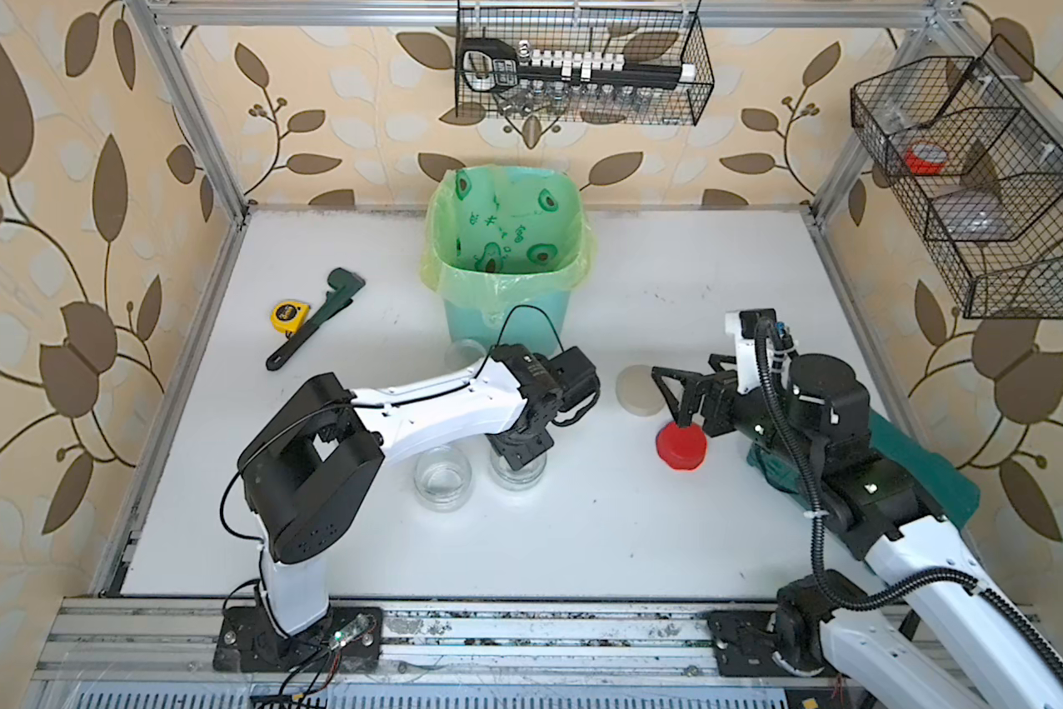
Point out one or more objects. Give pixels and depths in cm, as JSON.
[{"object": "black socket set rail", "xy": [497, 63], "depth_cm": 84.1}, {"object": "red object in basket", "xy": [919, 166], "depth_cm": 82.2}, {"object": "yellow tape measure", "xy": [286, 316], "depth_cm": 103.7}]
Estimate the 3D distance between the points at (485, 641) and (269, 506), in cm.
43.0
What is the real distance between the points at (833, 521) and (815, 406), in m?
0.101
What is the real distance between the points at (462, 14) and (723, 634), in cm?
90.5
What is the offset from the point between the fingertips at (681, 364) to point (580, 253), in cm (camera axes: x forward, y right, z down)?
4.7, -12.1, -14.0
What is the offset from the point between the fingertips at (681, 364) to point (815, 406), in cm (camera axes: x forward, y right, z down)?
-20.2, 6.1, 0.8
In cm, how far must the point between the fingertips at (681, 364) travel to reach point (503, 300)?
23.9
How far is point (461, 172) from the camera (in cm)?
92.7
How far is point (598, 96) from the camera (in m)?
0.898
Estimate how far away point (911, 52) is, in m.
0.963
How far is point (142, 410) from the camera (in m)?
0.959
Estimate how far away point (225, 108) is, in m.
1.094
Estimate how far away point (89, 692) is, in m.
0.720
